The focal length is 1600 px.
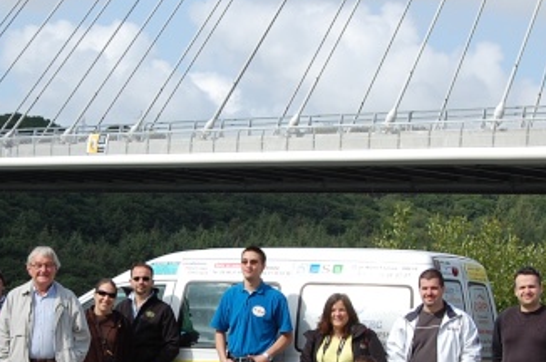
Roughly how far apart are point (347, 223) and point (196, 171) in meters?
14.3

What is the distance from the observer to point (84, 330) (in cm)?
974

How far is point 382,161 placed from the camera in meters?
37.5

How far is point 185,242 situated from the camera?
177 ft

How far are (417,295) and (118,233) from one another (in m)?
48.0

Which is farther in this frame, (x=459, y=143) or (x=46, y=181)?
(x=46, y=181)

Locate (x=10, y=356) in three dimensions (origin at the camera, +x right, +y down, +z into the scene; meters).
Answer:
(-1.59, 1.06, 9.66)

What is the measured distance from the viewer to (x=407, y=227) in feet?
107

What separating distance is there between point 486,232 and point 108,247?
92.2 ft

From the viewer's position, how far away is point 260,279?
9897 mm

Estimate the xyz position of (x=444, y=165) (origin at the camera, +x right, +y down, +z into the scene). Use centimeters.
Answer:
(398, -36, 3786)

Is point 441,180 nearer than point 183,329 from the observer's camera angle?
No

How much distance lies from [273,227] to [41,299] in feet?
144

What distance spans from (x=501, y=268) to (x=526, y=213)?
3154cm

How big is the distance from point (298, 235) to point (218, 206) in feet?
29.9

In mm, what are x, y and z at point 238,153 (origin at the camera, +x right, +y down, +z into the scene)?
(-856, -687, 40039)

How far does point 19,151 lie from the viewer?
148ft

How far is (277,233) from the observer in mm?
52177

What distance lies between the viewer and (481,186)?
4174cm

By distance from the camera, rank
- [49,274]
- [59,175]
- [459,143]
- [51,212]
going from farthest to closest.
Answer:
1. [51,212]
2. [59,175]
3. [459,143]
4. [49,274]

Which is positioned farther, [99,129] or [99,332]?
[99,129]

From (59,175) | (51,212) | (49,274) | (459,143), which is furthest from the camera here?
(51,212)

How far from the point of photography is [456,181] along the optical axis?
136ft
